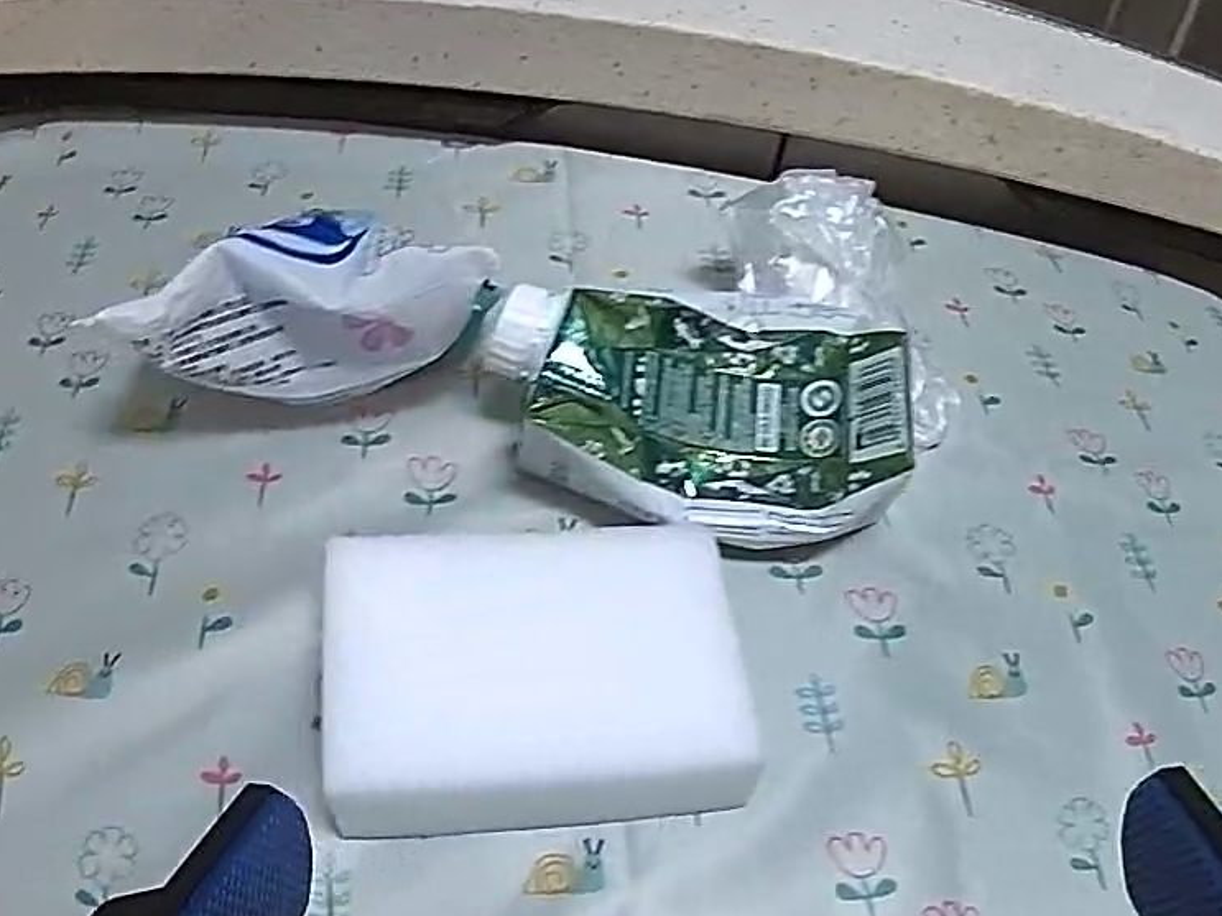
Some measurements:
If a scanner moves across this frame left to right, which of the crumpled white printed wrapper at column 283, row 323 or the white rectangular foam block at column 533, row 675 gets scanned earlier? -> the crumpled white printed wrapper
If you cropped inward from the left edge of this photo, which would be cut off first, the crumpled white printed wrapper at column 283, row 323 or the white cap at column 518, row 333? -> the crumpled white printed wrapper
